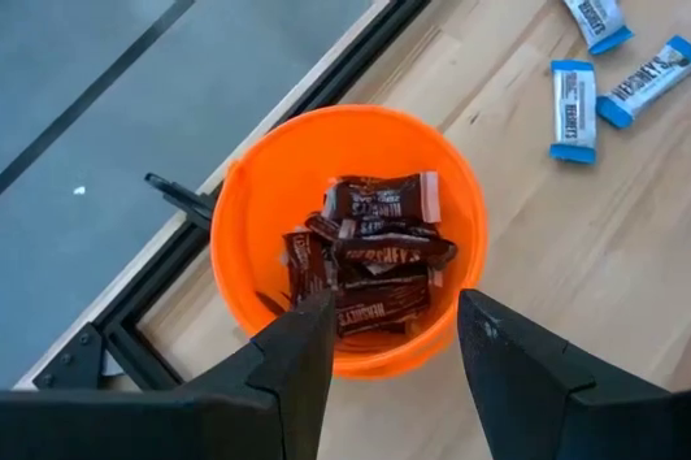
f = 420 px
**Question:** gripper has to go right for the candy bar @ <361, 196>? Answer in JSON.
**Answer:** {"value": false}

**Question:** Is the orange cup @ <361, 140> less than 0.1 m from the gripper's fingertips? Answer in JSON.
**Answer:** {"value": false}

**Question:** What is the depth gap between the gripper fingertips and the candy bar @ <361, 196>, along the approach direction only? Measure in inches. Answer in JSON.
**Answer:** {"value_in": 6.2}

